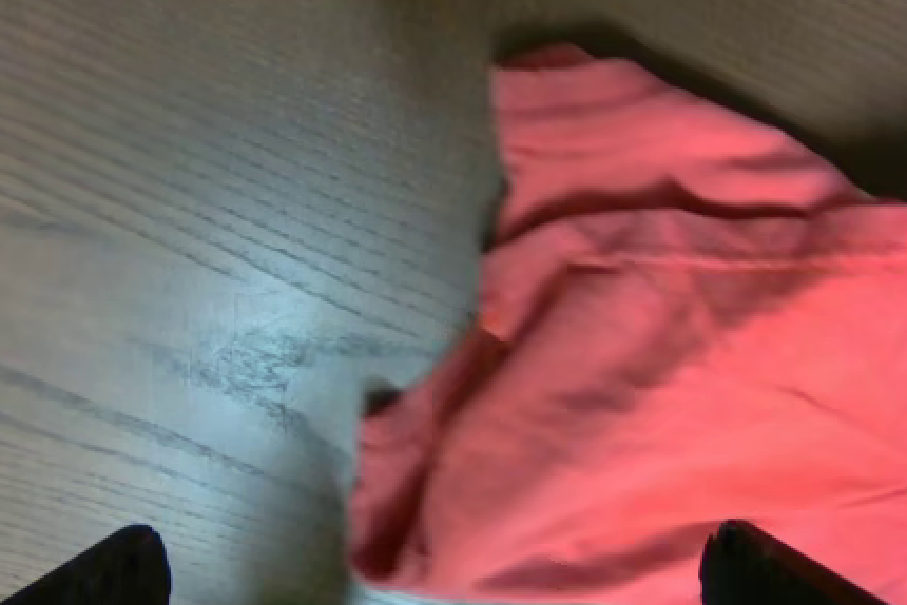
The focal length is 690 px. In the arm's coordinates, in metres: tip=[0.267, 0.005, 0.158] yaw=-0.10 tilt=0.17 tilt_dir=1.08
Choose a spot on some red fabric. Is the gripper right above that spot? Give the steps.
Red fabric: pixel (758, 350)
Going straight down, the gripper lands at: (404, 273)
Offset right in the picture ≈ 0.129 m
Offset up in the picture ≈ -0.024 m
Picture right, in the arm's axes = (cos(yaw), sin(yaw)) = (cos(-0.10), sin(-0.10)) = (0.995, -0.100)
Picture up, in the arm's axes = (-sin(yaw), cos(yaw)) = (0.100, 0.995)
Move = offset right × picture right + offset up × picture up = 0.129 × (0.995, -0.100) + (-0.024) × (0.100, 0.995) = (0.126, -0.037) m
Target = tip + move = (0.267, 0.005) + (0.126, -0.037) = (0.393, -0.032) m
Length of the move = √(0.126² + (-0.037)²) = 0.131 m
Lined up (within 0.02 m)? 0.131 ≥ 0.02, so no
